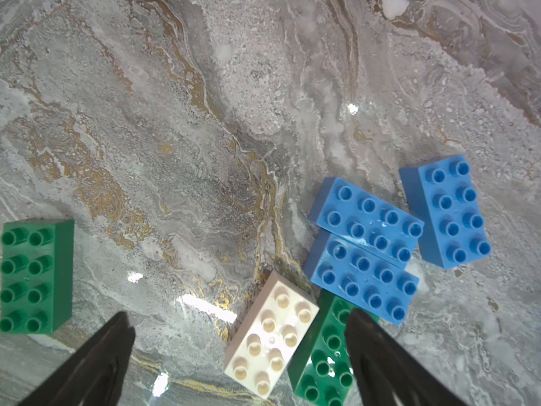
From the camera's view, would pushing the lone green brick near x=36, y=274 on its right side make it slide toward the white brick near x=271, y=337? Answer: no
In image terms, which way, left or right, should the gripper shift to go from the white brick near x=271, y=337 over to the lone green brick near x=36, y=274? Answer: left
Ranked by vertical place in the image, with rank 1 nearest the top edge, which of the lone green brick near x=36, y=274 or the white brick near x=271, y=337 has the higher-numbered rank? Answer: the white brick
